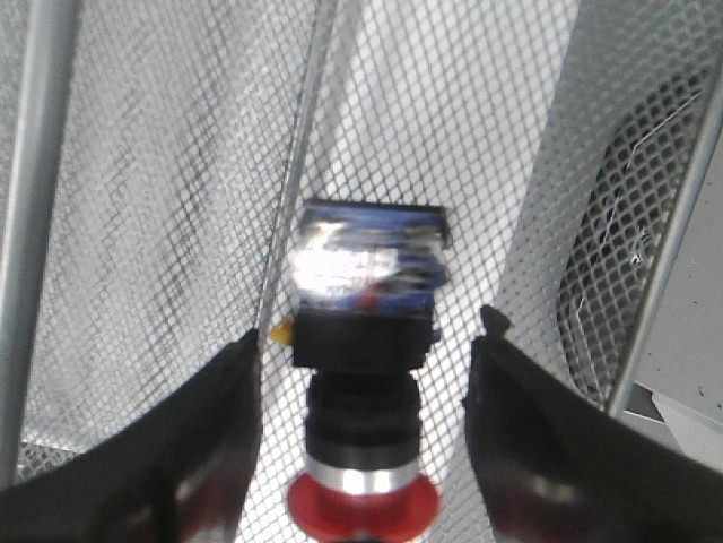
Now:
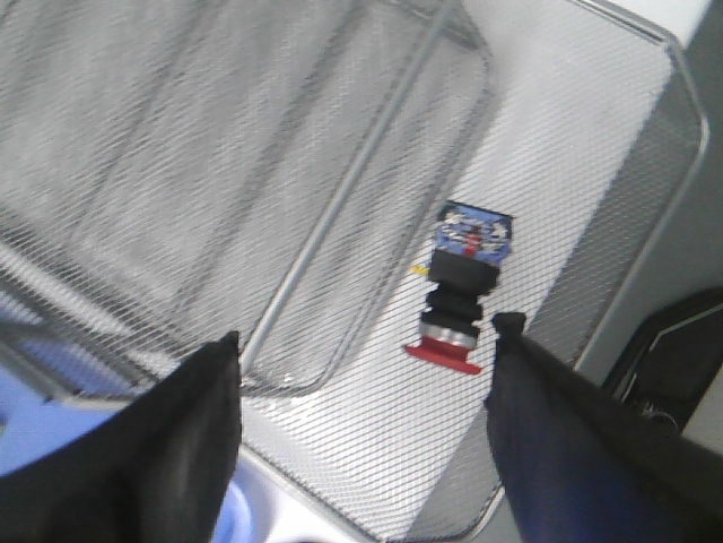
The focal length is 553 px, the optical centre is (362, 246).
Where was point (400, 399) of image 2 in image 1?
hidden
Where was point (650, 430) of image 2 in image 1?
on the gripper
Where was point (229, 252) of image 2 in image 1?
[43, 312]
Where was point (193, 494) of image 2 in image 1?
on the gripper
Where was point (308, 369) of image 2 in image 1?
hidden
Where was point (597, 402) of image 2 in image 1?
on the gripper
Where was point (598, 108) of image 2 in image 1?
out of view
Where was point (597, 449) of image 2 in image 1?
on the gripper
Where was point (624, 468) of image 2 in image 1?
on the gripper
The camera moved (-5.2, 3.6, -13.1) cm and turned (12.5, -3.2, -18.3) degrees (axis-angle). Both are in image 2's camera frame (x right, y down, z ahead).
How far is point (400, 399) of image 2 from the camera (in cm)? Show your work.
Match in image 1: hidden, so can't triangulate
Estimated depth: about 37.4 cm
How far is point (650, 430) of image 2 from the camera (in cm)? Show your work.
Match in image 1: it moves with the camera, so can't triangulate
Estimated depth: about 7.8 cm
